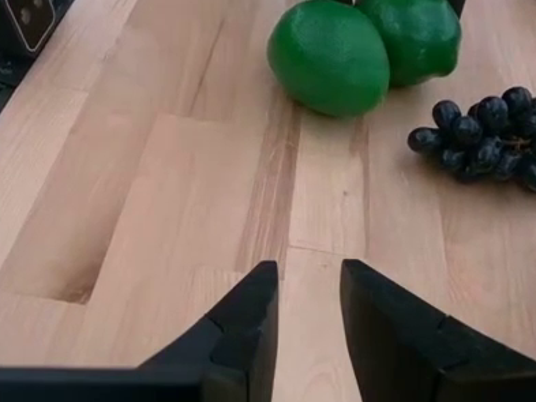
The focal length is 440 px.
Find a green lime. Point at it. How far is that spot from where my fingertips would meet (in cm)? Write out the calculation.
Where the fingertips would meet: pixel (307, 276), depth: about 10.9 cm
Green lime: pixel (325, 49), depth: about 25.7 cm
Ahead = object depth - fingertip depth = 25.7 - 10.9 = 14.8 cm
Right of the fingertips: about 2.5 cm
Down from the fingertips: about -10.7 cm
Straight-line distance = sqrt(ahead^2 + right^2 + down^2) = sqrt(14.8^2 + 2.5^2 + (-10.7)^2) = 18.4 cm
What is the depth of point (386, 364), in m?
0.08
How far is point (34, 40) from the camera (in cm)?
28.2
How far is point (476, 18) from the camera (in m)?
0.40
